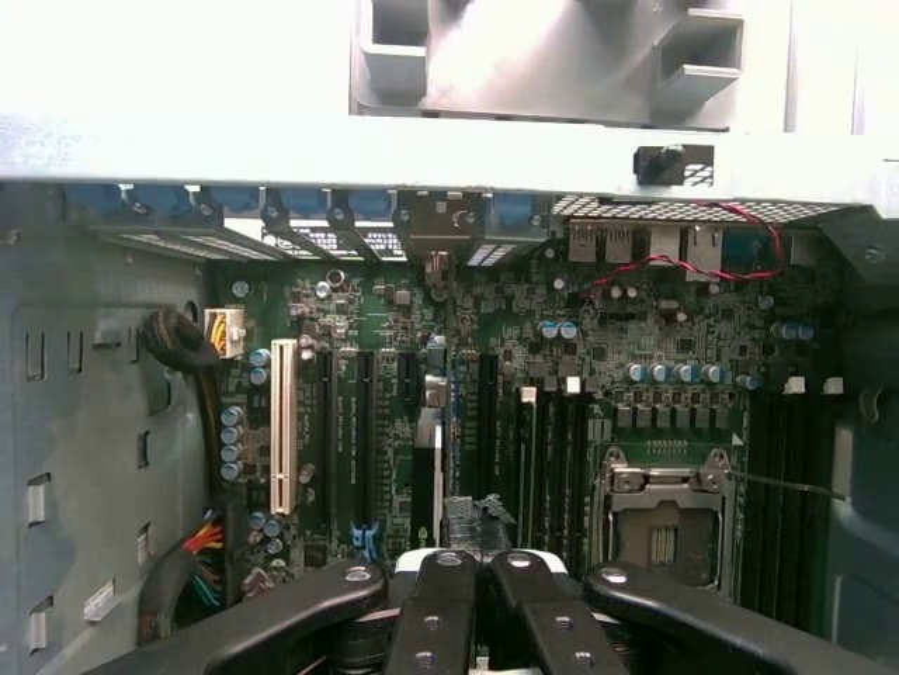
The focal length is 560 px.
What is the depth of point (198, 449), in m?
0.273
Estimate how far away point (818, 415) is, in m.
0.287
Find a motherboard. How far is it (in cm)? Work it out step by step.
Pixel: (582, 401)
Endpoints: (223, 399), (749, 414)
Apparent span = √((749 - 223)² + (414 - 399)²) = 526 px
Real span ≈ 27.4 cm
Depth = focal length · real span / apparent span = 560 · 27.4 / 526 = 29.2 cm
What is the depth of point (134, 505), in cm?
21.6
